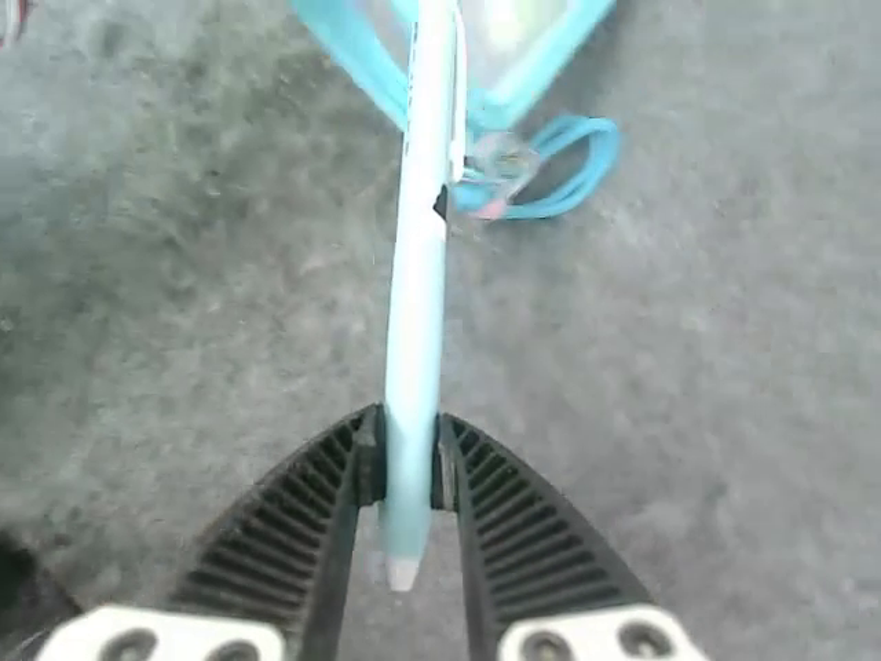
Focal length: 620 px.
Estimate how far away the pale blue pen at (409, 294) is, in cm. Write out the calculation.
Real span ≈ 1.1 cm
Edge pixels: (391, 293), (443, 297)
Apparent span = √((443 − 391)² + (297 − 293)²) = 52 px
Distance = focal length × real span ÷ apparent span = 620 × 1.1 ÷ 52 = 13.1 cm
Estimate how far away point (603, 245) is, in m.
0.312
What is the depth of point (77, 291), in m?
0.259
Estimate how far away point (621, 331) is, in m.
0.311
